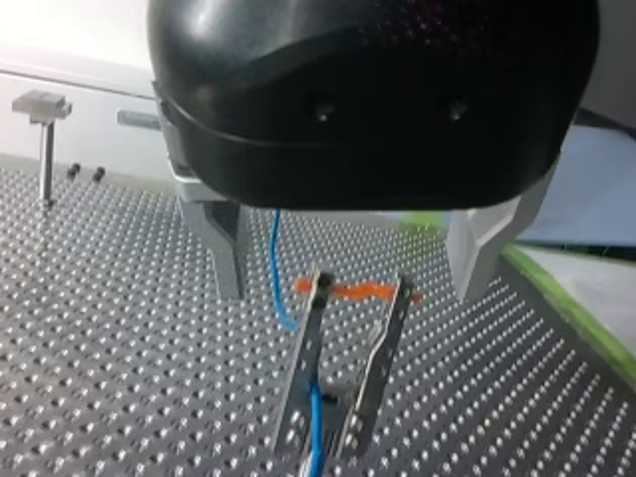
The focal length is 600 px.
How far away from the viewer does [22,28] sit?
3.740 ft

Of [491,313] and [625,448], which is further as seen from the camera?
[491,313]

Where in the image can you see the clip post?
(344, 378)

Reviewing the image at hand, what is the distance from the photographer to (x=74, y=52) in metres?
1.158

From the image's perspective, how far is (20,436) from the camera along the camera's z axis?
318 mm

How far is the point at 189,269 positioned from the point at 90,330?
14.4cm

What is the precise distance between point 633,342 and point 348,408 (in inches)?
21.11

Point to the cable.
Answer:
[275,269]

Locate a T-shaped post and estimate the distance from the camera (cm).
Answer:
(44, 148), 61.7 cm

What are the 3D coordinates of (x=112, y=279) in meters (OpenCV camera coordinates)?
(-0.172, 0.034, 0.501)

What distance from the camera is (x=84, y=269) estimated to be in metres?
0.509

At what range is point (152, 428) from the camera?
1.120 ft

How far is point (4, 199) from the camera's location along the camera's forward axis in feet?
2.018

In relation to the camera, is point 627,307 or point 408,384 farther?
point 627,307

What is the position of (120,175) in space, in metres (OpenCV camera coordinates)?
(-0.254, -0.080, 0.774)

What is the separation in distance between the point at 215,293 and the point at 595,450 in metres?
0.315

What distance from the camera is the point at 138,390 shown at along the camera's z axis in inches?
14.59

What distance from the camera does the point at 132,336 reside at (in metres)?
0.425

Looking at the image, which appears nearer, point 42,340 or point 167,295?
point 42,340

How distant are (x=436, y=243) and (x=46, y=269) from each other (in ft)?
1.588
